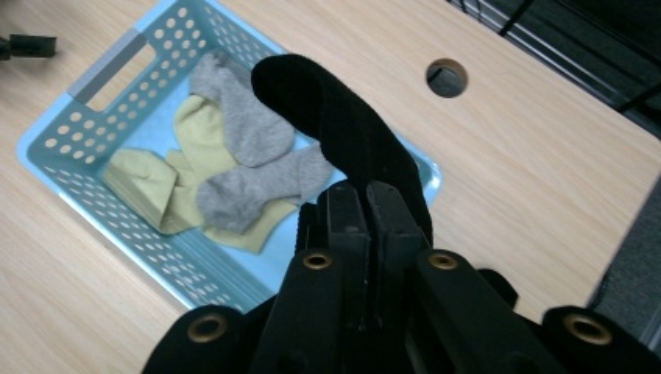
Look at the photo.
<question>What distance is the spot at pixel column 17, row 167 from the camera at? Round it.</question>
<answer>14 inches.</answer>
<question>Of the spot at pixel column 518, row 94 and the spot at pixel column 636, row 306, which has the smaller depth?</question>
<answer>The spot at pixel column 518, row 94.</answer>
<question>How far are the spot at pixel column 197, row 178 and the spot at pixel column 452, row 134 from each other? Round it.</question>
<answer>11 inches.</answer>
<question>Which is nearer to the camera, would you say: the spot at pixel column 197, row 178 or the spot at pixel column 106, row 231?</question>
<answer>The spot at pixel column 106, row 231.</answer>
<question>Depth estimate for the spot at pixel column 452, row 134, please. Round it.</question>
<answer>15 inches.</answer>
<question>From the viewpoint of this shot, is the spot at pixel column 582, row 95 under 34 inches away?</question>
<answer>Yes.</answer>
